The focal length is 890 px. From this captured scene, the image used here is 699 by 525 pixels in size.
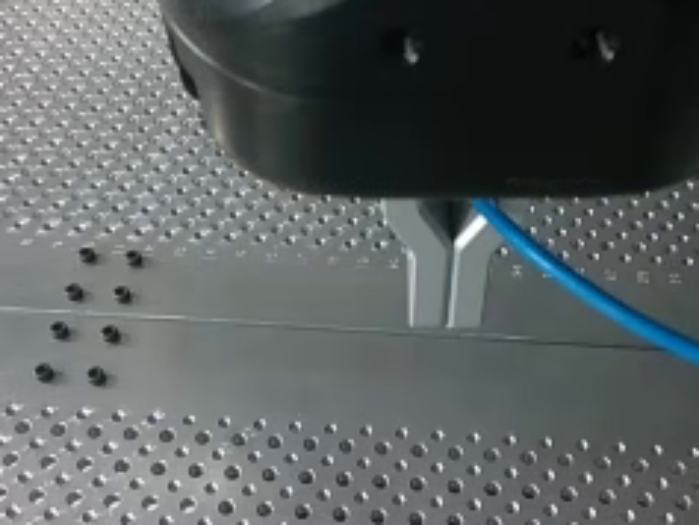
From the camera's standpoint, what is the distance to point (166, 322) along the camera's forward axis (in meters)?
0.55

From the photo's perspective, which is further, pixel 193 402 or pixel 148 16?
pixel 148 16

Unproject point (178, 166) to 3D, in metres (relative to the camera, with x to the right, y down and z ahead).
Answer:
(-0.121, -0.068, 0.639)

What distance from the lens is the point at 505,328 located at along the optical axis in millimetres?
543

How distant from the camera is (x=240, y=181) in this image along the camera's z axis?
2.062 feet

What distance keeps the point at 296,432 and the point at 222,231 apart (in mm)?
161

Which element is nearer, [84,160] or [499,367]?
[499,367]

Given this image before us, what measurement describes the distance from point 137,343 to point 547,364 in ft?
0.80

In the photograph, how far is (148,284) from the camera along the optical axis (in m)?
0.57

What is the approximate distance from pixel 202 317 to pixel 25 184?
0.580 ft

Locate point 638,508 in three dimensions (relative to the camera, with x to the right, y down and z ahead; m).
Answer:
(0.152, 0.130, 0.466)

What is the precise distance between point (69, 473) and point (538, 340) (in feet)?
0.91

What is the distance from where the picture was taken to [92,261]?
58.1 cm

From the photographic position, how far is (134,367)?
528 mm

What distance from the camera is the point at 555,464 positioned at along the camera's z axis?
0.48 m

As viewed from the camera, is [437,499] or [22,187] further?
[22,187]

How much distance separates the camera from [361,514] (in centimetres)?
46.6

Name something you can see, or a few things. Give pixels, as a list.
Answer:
- cable [685, 343]
